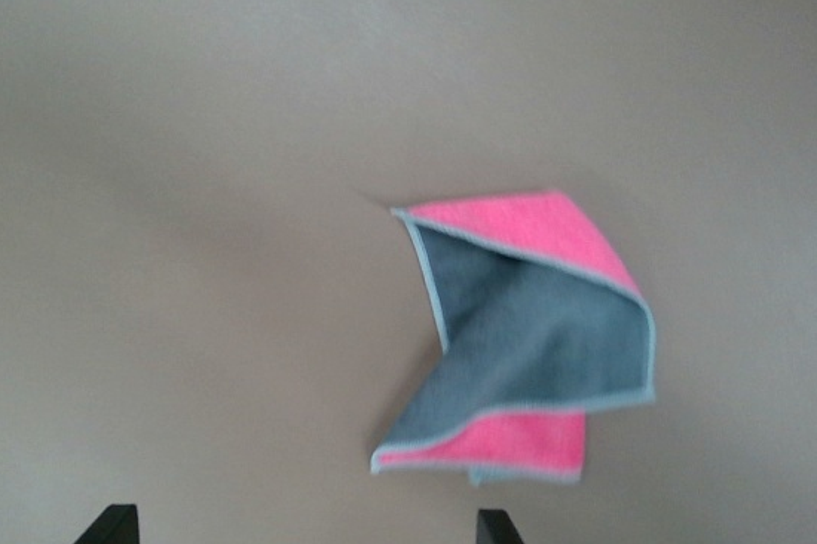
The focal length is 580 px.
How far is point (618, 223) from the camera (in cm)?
35.6
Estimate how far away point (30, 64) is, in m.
0.422
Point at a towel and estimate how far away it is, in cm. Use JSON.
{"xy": [544, 321], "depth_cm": 37.3}
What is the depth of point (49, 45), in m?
0.415
